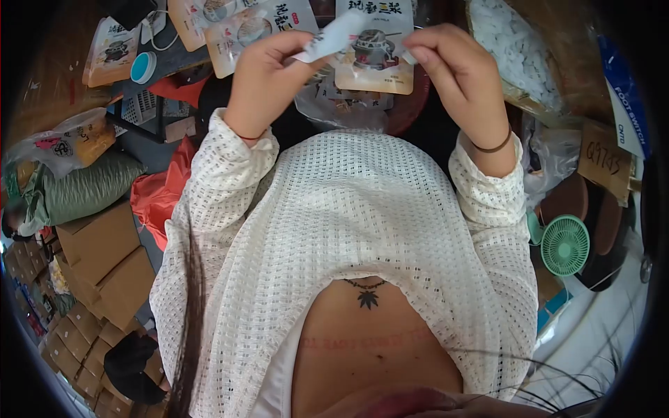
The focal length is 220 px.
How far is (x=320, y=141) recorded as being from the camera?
1.134 ft

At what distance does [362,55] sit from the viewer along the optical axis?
0.698 feet

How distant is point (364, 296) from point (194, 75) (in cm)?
76.1

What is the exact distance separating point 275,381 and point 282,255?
0.412ft

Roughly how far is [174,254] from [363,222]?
241mm

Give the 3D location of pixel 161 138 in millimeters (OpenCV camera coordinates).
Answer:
(-876, -374, 836)

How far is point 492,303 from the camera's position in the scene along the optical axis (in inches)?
6.44

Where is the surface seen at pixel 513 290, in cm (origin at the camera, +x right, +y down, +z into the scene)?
(22.1, 9.7, 17.2)

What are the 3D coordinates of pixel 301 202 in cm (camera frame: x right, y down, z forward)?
(-3.5, -0.9, 27.9)

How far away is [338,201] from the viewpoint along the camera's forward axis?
0.260 metres

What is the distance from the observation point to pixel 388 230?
0.213 metres

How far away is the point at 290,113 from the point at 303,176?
19.5 centimetres

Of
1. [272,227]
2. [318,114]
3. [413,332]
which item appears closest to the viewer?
[413,332]

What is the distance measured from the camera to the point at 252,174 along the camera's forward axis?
0.819 ft

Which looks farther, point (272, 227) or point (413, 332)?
point (272, 227)

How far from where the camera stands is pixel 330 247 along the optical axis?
216 mm

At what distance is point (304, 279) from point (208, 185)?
15.6cm

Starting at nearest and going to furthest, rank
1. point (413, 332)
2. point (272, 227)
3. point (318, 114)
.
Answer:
point (413, 332) < point (272, 227) < point (318, 114)

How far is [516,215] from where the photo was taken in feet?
0.742

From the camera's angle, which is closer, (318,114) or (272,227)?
(272,227)

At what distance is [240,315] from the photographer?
0.160m

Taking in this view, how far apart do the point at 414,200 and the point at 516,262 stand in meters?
0.175
